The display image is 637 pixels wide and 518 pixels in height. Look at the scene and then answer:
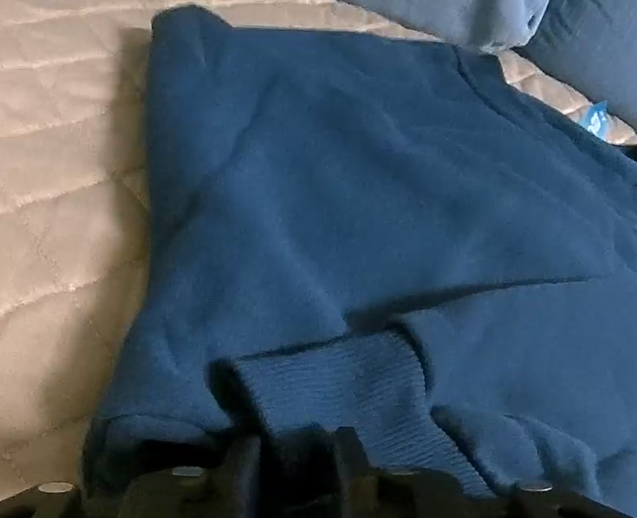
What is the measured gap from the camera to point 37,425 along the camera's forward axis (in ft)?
0.50

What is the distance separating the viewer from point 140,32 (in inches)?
11.97

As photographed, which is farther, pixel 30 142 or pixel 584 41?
pixel 584 41

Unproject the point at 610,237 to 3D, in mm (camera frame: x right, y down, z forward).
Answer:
(166, -14, 314)

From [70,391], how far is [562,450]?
151 mm

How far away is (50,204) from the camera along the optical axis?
0.677ft

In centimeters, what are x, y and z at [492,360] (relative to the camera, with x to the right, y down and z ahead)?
(5.7, 3.3, 19.1)

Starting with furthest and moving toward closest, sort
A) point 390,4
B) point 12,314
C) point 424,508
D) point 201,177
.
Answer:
point 390,4 > point 201,177 > point 12,314 > point 424,508

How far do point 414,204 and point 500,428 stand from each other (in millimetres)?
111

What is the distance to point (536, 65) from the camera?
470 mm

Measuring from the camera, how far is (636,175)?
1.251 feet

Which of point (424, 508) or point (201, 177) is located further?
point (201, 177)

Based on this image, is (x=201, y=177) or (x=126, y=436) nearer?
(x=126, y=436)

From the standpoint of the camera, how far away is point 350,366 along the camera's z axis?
0.527 ft

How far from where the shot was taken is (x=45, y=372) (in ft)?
0.54

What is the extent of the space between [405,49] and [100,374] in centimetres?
27.5

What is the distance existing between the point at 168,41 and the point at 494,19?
0.878 feet

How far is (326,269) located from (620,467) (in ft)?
0.41

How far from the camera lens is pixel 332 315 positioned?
189 millimetres

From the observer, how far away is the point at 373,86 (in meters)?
0.31

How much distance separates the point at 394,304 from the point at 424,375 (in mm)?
46

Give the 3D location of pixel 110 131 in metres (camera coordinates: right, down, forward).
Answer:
(-0.088, -0.056, 0.244)

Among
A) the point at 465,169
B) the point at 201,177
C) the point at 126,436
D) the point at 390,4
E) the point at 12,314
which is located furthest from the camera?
the point at 390,4
